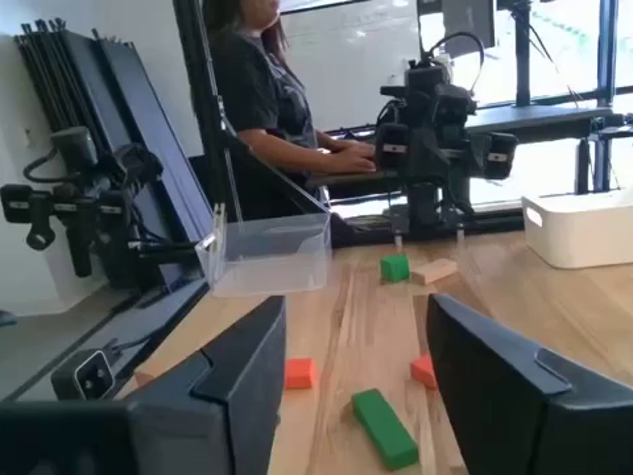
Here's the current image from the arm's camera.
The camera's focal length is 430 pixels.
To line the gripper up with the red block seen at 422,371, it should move 8.1 cm right and 19.8 cm down.
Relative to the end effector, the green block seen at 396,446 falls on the right.
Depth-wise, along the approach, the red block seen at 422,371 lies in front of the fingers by 23.1 cm.
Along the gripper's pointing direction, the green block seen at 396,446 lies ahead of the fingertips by 14.3 cm.
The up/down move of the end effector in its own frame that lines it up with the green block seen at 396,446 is 19.6 cm down.
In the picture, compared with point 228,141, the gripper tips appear lower.
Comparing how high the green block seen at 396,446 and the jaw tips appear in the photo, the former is lower.
